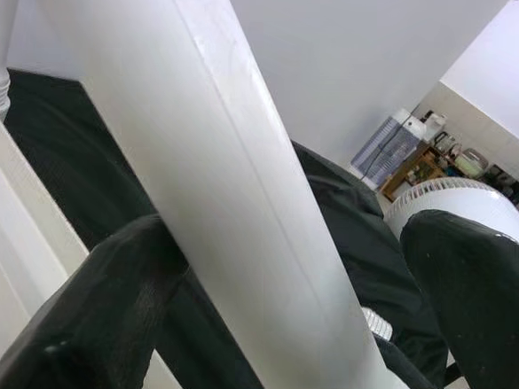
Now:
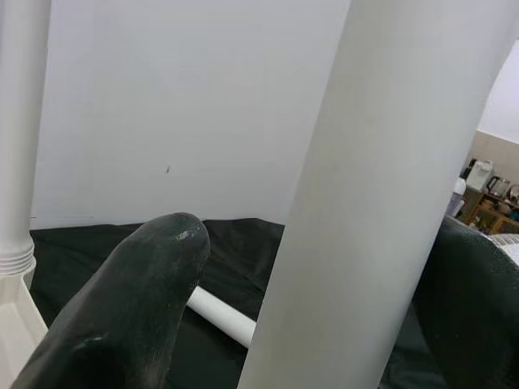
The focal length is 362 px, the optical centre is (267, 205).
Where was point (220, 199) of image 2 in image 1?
hidden
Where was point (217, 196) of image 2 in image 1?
hidden
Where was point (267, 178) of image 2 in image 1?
hidden
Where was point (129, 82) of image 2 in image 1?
out of view
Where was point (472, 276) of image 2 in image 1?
on the gripper
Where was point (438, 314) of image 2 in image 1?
on the gripper
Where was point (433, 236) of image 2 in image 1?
on the gripper
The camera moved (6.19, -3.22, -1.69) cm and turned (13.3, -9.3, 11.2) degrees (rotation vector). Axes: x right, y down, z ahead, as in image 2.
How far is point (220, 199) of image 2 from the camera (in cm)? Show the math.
In image 1: hidden, so can't triangulate
Depth by eye ~ 76.5 cm
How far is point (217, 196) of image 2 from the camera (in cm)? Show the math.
In image 1: hidden, so can't triangulate
Depth by eye ~ 75.4 cm
